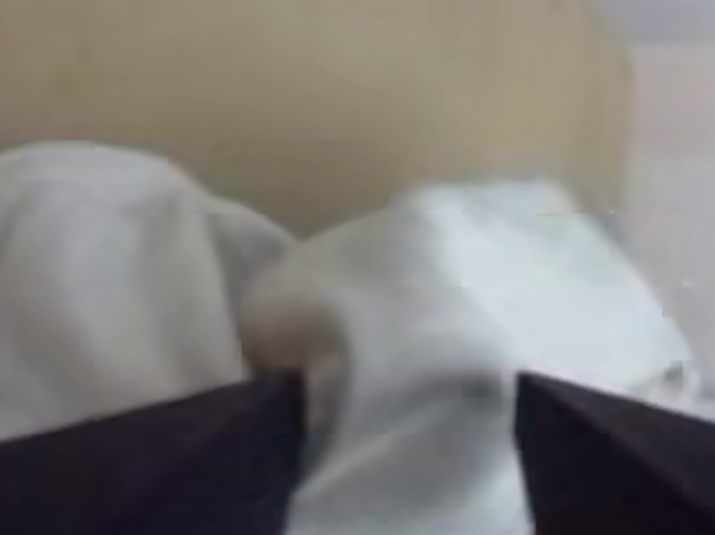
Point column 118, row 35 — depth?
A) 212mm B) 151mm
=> A)
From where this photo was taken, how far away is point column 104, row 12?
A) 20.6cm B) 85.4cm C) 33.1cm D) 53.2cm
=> A)
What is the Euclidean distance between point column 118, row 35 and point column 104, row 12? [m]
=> 0.008m.
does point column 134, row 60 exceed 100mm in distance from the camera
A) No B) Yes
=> B)
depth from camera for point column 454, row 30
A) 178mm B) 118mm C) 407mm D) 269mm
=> C)
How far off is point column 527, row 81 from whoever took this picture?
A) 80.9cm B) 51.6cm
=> B)
